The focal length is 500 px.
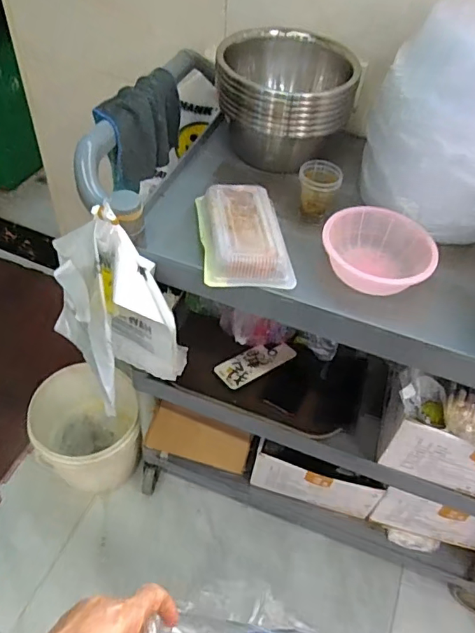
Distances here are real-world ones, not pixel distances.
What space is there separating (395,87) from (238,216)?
0.278 m

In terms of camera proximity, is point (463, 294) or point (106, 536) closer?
point (463, 294)

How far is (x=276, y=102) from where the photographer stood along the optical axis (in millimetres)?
792

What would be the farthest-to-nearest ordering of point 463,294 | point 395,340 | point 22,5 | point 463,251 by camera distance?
1. point 22,5
2. point 395,340
3. point 463,251
4. point 463,294

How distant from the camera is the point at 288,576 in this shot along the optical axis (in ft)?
3.966

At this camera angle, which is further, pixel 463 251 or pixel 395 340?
pixel 395 340

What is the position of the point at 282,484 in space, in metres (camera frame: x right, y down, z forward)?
(0.099, 0.371, 1.109)

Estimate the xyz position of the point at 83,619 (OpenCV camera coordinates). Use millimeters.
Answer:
(-115, 227, 376)

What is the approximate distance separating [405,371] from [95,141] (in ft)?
1.847

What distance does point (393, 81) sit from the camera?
2.309 ft

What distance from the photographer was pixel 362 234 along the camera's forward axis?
761 mm

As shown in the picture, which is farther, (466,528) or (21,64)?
(21,64)

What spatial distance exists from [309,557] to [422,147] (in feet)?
3.212

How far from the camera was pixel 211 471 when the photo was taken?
4.217 ft

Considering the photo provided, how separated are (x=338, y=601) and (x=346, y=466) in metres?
0.408

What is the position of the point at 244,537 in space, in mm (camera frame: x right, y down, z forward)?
(18, 553, 1259)

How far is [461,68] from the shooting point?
0.589m

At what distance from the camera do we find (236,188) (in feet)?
2.572

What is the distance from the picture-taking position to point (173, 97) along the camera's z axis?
847 millimetres

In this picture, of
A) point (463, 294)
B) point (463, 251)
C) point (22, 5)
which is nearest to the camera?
point (463, 294)

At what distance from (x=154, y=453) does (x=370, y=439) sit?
0.531m

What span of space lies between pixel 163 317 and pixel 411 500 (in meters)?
0.672

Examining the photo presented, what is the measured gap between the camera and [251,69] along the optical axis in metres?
0.828
